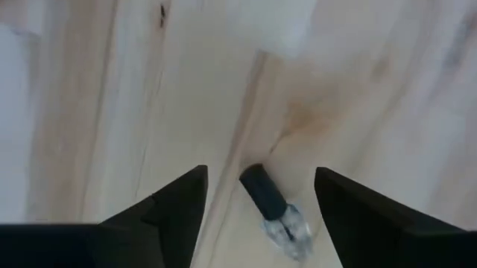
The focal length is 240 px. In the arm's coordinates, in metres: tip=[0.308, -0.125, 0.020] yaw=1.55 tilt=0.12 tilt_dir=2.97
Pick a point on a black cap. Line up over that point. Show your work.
Black cap: pixel (257, 182)
Going straight down, the gripper lands at: (255, 152)
Error right in the image ≈ 0.001 m
Error up in the image ≈ -0.016 m
Image right, in the arm's axes = (cos(yaw), sin(yaw)) = (cos(1.55), sin(1.55)) = (0.021, 1.000)
Image up, in the arm's axes = (-sin(yaw), cos(yaw)) = (-1.000, 0.021)
Move = error right · image right + error up · image up = 0.001 · (0.021, 1.000) + (-0.016) · (-1.000, 0.021) = (0.016, 0.001) m
Goal = tip + move = (0.308, -0.125) + (0.016, 0.001) = (0.324, -0.124) m
Distance to move = √(0.016² + 0.001²) = 0.016 m
Lined up before moving (within 0.02 m)? 0.016 < 0.02, so yes
